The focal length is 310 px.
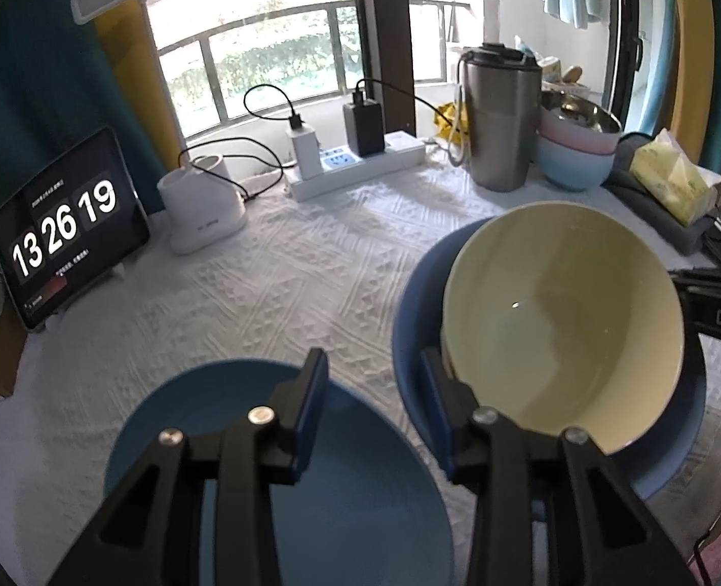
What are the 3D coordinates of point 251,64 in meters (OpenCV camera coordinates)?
(-0.649, -1.313, 1.360)

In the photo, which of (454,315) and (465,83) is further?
(465,83)

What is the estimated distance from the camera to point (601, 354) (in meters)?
0.133

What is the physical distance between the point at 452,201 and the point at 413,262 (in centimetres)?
10.8

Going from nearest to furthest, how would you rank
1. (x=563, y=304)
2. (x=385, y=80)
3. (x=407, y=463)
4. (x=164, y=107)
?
(x=407, y=463), (x=563, y=304), (x=164, y=107), (x=385, y=80)

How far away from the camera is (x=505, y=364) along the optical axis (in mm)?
150

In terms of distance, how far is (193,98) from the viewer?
1.360 metres

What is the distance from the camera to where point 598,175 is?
0.267 meters

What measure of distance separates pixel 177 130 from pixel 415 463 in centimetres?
44.5

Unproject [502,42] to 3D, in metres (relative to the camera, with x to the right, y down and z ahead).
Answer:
(0.990, -1.761, 1.488)

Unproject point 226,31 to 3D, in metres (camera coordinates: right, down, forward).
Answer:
(-0.769, -1.441, 1.144)

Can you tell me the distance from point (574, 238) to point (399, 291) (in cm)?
13.9

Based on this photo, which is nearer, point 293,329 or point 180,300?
point 293,329

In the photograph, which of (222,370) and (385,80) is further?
(385,80)

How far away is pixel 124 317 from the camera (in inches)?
10.04

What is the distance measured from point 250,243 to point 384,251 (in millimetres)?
142

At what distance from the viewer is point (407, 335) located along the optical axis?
0.127 metres

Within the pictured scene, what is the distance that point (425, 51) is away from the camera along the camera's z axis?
5.312ft

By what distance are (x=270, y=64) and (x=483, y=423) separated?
1.992m

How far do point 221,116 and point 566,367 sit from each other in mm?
1975

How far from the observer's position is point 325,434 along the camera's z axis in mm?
155

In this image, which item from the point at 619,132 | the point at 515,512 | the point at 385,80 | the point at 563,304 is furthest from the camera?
the point at 385,80

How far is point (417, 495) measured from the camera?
118 mm
